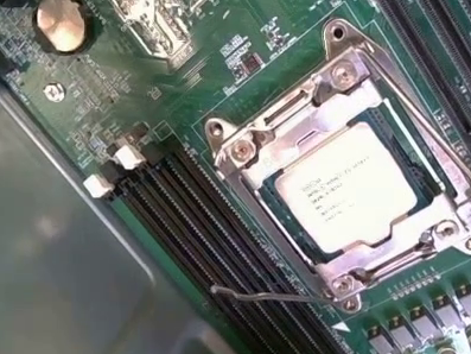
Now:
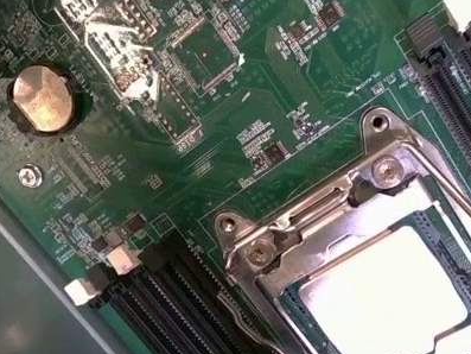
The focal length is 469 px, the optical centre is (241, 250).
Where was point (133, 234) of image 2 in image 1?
[139, 140]
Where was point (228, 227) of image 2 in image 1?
[216, 131]
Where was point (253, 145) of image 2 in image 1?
[234, 57]
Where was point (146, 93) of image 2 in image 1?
[144, 15]
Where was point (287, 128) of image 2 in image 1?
[261, 41]
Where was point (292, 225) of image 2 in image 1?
[267, 125]
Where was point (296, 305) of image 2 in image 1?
[274, 198]
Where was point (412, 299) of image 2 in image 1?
[369, 188]
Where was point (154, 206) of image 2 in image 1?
[155, 114]
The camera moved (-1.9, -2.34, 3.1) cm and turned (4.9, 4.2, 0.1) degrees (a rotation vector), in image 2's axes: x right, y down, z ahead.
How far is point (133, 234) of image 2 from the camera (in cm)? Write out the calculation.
In image 1: (139, 140)
Lens distortion: small
With the camera's turn undone = (139, 140) rotated by (-4.9, -4.2, -0.1) degrees = (104, 180)
Parallax in y = 180 - 234 = -54 px
Pixels from centre = 180 - 250 = -70 px
Depth = (focal length * move down - pixels from centre * move ahead) / parallax = (469 * (-2.34) - (-70) * 3.1) / (-54) = (-1097.46 - (-217)) / (-54) = -880.46 / (-54) = 16.3 cm
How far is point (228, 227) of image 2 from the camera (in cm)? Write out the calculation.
In image 1: (216, 131)
Lens distortion: small
With the camera's turn undone = (216, 131) rotated by (-4.9, -4.2, -0.1) degrees = (182, 172)
Parallax in y = 172 - 227 = -55 px
Pixels from centre = 172 - 250 = -78 px
Depth = (focal length * move down - pixels from centre * move ahead) / parallax = (469 * (-2.34) - (-78) * 3.1) / (-55) = (-1097.46 - (-241.8)) / (-55) = -855.66 / (-55) = 15.6 cm
